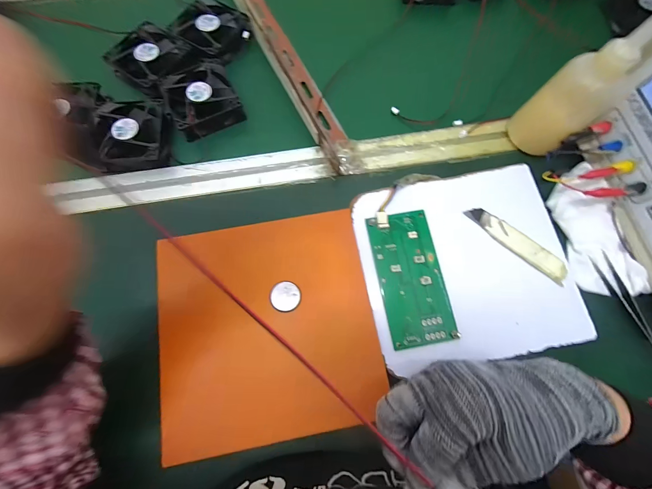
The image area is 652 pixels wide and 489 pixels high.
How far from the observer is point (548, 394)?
0.175m

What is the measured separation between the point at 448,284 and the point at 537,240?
0.110m

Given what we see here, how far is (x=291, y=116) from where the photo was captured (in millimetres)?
418

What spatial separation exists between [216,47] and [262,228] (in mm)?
253

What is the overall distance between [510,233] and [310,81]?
0.997ft

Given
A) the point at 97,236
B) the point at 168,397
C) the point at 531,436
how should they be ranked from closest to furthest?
the point at 531,436
the point at 168,397
the point at 97,236

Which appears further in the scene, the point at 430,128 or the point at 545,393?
the point at 430,128

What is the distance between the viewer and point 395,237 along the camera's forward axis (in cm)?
29.9

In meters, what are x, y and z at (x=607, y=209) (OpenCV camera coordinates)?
(0.298, -0.037, 0.301)

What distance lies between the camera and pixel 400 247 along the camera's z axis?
0.296 meters

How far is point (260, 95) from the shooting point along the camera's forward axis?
401mm

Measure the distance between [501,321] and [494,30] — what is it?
1.372 feet

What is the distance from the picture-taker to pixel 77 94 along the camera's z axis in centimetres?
34.3

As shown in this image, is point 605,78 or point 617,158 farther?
point 617,158

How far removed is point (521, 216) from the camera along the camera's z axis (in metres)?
0.307

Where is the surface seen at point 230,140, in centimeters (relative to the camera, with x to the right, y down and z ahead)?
(-13.0, -14.1, 38.7)

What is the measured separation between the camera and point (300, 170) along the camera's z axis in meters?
0.340

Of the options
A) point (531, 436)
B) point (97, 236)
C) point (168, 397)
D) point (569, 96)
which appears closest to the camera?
point (531, 436)

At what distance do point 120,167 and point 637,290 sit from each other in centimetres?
59.0

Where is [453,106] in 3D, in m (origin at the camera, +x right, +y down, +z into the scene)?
(0.168, -0.182, 0.374)

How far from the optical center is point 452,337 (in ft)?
0.897

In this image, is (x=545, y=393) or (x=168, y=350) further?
(x=168, y=350)

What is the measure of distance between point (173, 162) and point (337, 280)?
245mm
